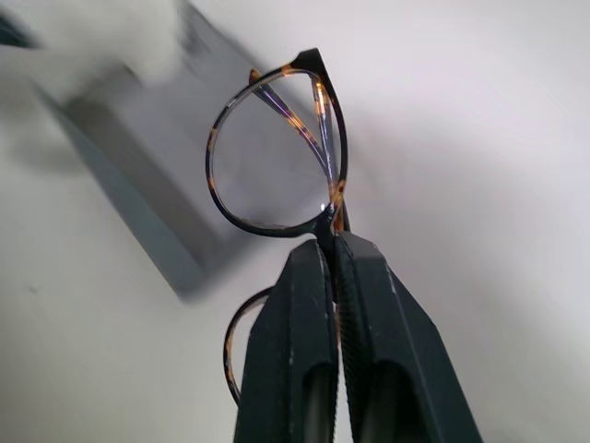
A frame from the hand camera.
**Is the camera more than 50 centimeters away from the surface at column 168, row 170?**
no

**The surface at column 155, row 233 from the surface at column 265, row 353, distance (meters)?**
0.159 meters

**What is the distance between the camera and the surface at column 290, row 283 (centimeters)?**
7.3 centimeters

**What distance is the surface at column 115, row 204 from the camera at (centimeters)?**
21.3 centimeters

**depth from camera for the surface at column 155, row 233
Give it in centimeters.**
20.3 centimeters

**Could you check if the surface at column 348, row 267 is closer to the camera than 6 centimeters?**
no

